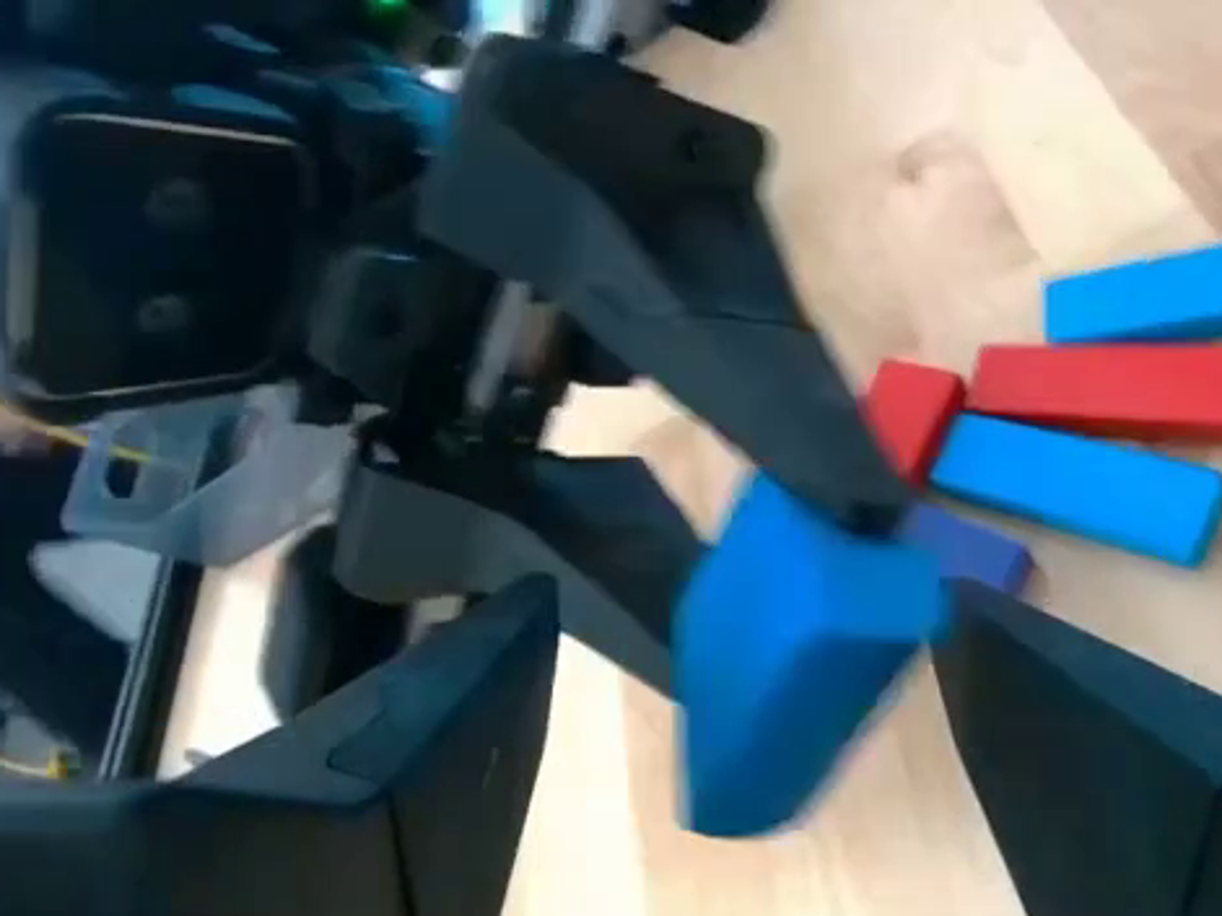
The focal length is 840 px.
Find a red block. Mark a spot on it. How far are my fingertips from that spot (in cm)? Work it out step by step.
Where the fingertips would meet: pixel (754, 623), depth ≈ 11.0 cm
Red block: pixel (1111, 390), depth ≈ 24.0 cm
Ahead = object depth - fingertip depth = 24.0 - 11.0 = 13.0 cm
Right of the fingertips ≈ 11.5 cm
Down from the fingertips ≈ -4.4 cm
Distance = √(ahead² + right² + down²) = √(13.0² + 11.5² + (-4.4)²) = 17.9 cm
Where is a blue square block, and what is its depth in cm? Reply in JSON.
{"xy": [810, 611], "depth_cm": 8.2}
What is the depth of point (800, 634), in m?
0.080
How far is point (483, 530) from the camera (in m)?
0.140
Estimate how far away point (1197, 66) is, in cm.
29.0
